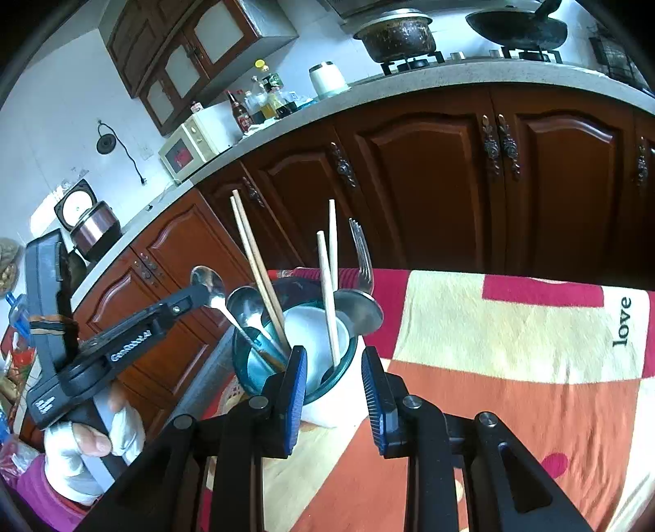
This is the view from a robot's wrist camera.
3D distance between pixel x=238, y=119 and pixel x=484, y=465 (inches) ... 51.3
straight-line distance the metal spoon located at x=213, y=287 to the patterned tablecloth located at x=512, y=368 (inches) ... 12.3
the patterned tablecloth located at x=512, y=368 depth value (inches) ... 8.3
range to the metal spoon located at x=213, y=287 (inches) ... 8.3
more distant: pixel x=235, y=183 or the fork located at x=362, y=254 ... pixel x=235, y=183
